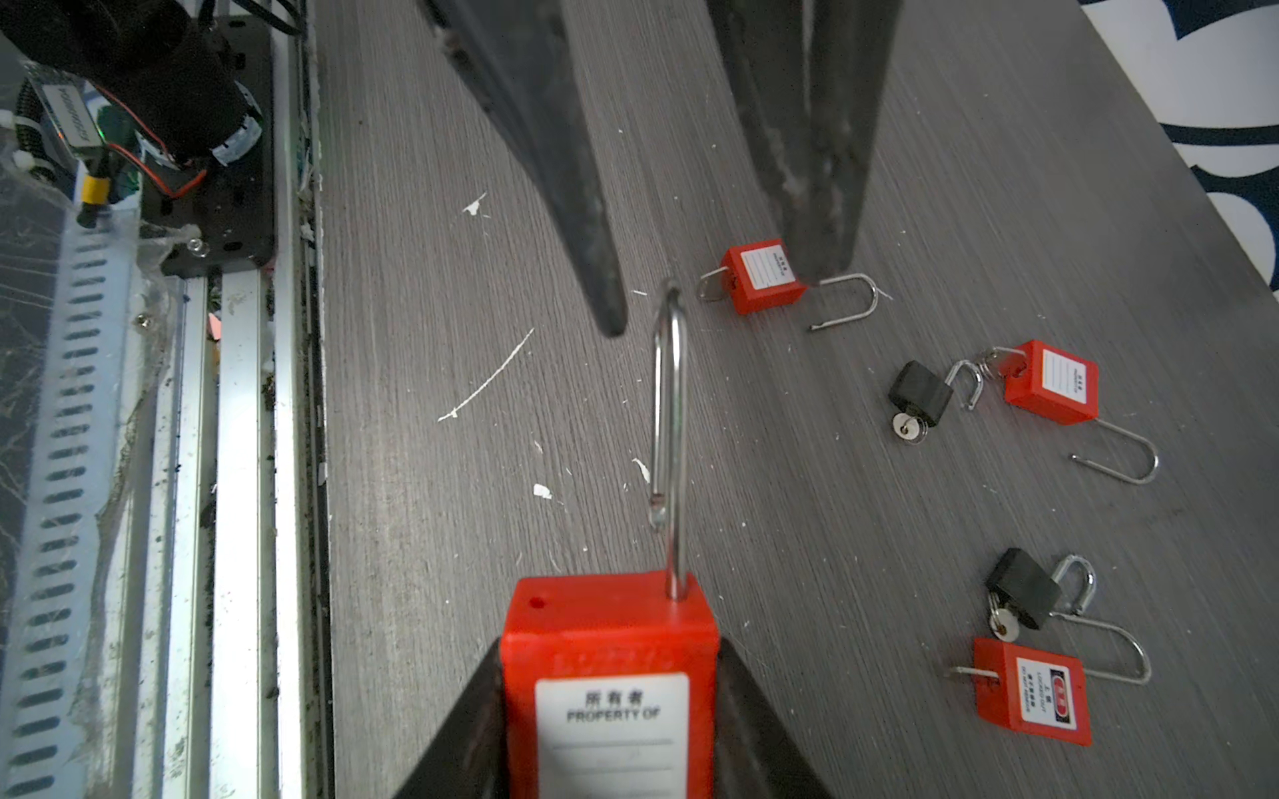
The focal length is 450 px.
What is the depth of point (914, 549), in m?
0.27
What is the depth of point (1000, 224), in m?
0.35
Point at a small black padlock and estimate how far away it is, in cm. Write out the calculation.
Pixel: (1028, 592)
Edges: (1007, 607), (1042, 568)
Size in the image = sqrt((1042 - 1007)^2 + (607 - 568)^2) = 52 px
Actual size: about 3.1 cm
Depth = focal length * actual size / size in the image = 450 * 3.1 / 52 = 26.8 cm
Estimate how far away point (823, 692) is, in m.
0.24
